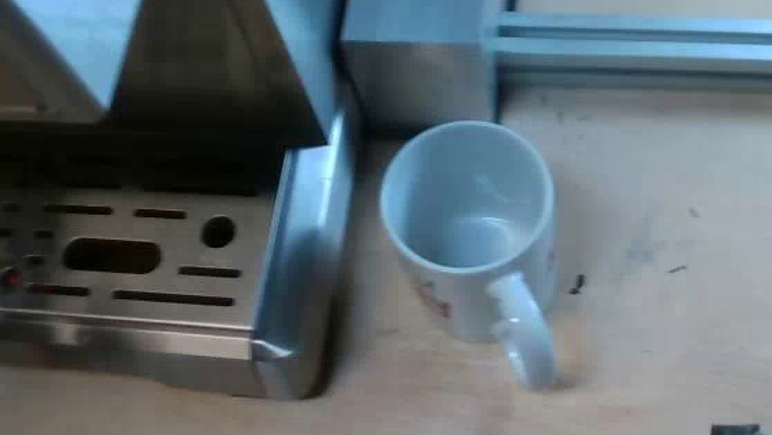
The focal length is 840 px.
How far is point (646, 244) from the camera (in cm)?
47.8
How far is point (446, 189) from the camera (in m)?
0.447
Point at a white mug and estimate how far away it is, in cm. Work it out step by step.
Location: (471, 230)
Edge pixels: (465, 122), (470, 340)
Size in the image = sqrt((470 - 465)^2 + (340 - 122)^2) = 218 px
Real size: about 11.6 cm
Distance = focal length * real size / size in the image = 840 * 11.6 / 218 = 44.7 cm
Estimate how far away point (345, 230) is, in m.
0.502
